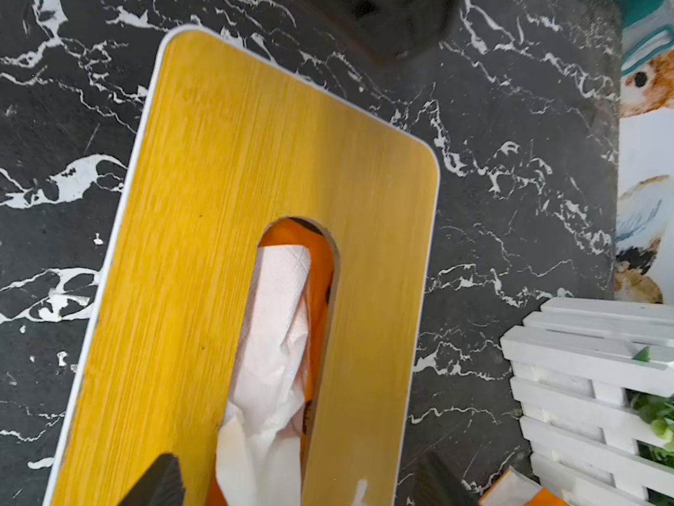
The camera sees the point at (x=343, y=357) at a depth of 16.0 centimeters.
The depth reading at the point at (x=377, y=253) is 17.1 centimeters.
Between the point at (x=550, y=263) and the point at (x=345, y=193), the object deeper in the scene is the point at (x=550, y=263).
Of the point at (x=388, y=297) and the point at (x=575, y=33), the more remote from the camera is the point at (x=575, y=33).
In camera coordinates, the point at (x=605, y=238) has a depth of 47.8 centimeters.
